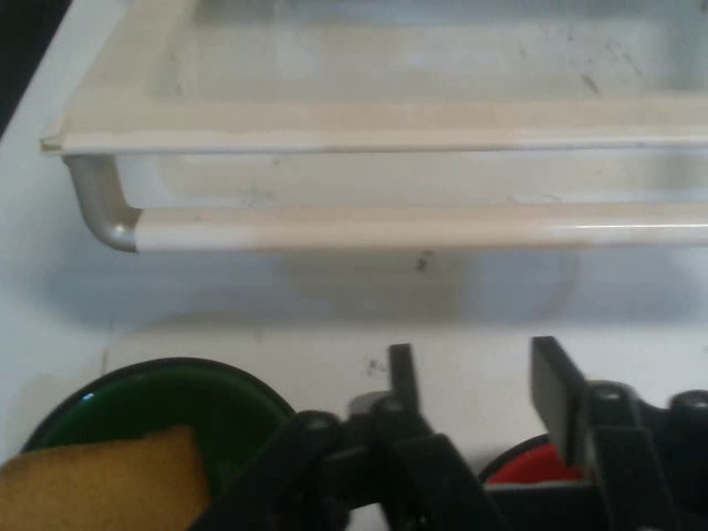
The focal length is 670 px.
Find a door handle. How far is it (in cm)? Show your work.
Location: (422, 226)
Endpoints: (79, 200), (642, 245)
Apparent size = √((642 − 79)² + (245 − 200)²) = 565 px
Actual size ≈ 23.6 cm
Distance = focal length × actual size / apparent size = 670 × 23.6 / 565 = 28.0 cm
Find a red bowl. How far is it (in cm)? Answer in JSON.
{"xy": [516, 469], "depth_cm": 30.7}
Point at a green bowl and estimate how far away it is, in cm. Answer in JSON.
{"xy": [166, 394], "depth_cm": 33.9}
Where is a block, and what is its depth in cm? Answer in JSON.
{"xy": [104, 481], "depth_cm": 31.8}
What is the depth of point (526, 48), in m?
0.452
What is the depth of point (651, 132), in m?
0.260
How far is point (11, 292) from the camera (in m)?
0.409
